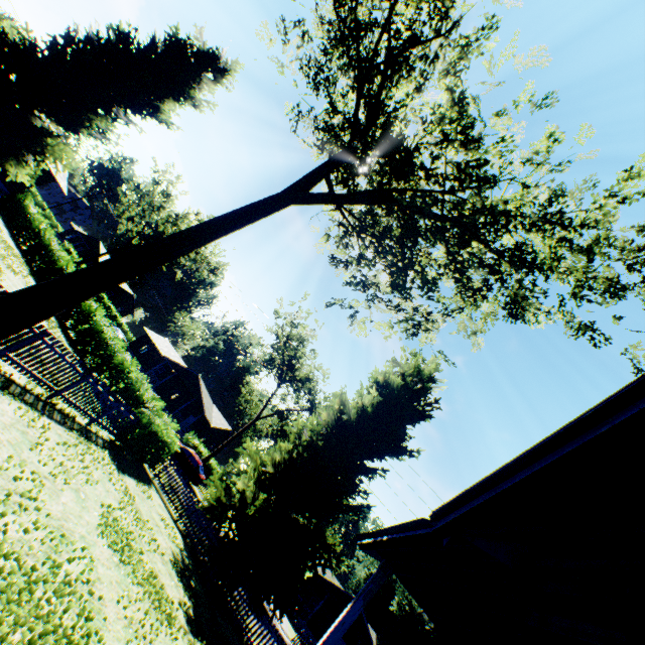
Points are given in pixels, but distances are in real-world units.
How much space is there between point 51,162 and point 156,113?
8058 mm

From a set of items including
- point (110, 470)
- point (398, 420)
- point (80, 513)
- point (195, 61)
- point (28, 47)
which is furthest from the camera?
point (195, 61)

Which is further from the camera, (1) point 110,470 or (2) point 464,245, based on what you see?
(1) point 110,470

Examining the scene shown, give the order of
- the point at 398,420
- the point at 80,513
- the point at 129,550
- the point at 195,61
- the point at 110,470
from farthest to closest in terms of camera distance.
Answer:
the point at 195,61 > the point at 398,420 > the point at 110,470 > the point at 129,550 > the point at 80,513

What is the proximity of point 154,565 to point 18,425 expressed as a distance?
5798mm

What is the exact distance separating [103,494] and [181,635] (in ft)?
14.1

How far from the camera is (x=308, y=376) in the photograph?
37031 millimetres

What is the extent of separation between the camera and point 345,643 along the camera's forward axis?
3706 cm

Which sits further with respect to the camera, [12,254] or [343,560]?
[12,254]

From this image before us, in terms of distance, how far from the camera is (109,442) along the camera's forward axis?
43.6 ft

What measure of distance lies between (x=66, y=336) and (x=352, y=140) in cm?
1859

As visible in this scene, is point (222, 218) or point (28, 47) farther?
point (28, 47)

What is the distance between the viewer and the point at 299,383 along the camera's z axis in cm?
4453

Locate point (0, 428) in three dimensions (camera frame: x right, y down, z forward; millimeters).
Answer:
(-6677, 2205, 6688)

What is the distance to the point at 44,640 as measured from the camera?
4418mm

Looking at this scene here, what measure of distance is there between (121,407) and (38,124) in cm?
2210

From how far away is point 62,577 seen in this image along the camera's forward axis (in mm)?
5641

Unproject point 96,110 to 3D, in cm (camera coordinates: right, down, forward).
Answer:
(-1534, -1438, 2186)

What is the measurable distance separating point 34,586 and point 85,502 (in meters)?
3.58

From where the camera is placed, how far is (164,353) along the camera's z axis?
51.9m

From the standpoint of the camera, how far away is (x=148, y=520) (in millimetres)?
11602

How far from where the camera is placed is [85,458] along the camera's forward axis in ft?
31.8

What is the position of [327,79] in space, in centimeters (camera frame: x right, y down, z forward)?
(19, -1028, 1362)
